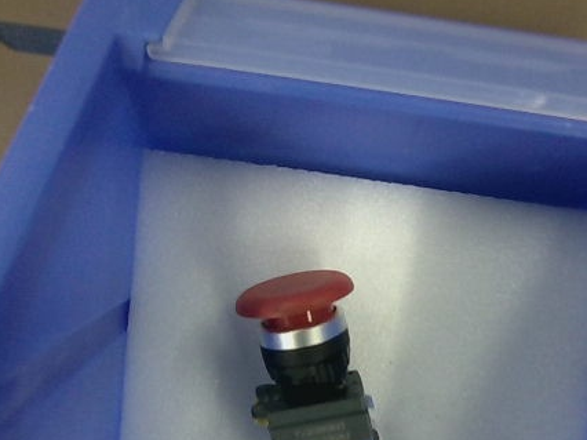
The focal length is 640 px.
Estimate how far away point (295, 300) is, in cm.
19.8
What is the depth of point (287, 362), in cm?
20.1
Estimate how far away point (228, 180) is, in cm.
22.1
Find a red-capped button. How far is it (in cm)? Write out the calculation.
Location: (292, 301)
Edge pixels: (238, 312), (351, 290)
Span in the image = sqrt((351 - 238)^2 + (312 - 290)^2) = 115 px
True span: about 3.7 cm
Distance from the camera = focal length * true span / span in the image = 640 * 3.7 / 115 = 20.6 cm
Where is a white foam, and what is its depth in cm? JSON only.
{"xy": [480, 306], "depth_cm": 23.4}
